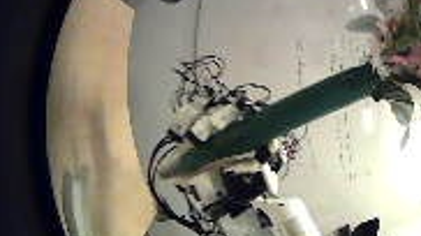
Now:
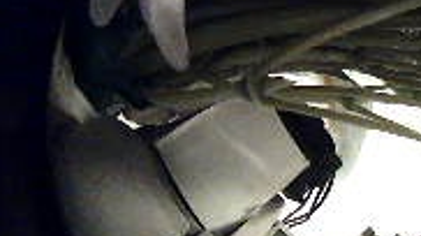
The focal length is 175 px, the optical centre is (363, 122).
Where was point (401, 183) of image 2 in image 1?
[388, 193]
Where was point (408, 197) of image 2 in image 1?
[390, 208]
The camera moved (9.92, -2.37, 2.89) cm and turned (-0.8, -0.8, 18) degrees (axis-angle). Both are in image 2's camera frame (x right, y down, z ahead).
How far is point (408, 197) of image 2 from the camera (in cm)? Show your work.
Same point in image 1: (390, 208)
Lens distortion: too large to triangulate
Estimated depth ≈ 155.8 cm
